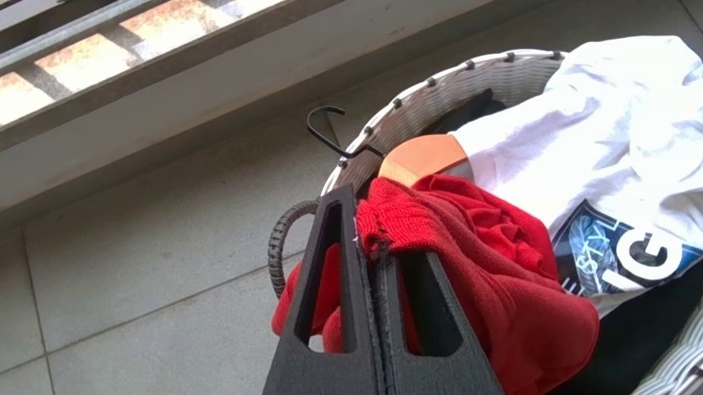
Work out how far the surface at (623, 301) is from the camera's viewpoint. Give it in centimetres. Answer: 45.8
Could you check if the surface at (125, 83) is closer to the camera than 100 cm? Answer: yes
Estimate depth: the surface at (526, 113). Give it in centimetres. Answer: 49.5
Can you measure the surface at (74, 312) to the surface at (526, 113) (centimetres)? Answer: 78.4
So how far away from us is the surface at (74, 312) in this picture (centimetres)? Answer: 85.1
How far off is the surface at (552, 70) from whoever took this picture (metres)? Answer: 0.518
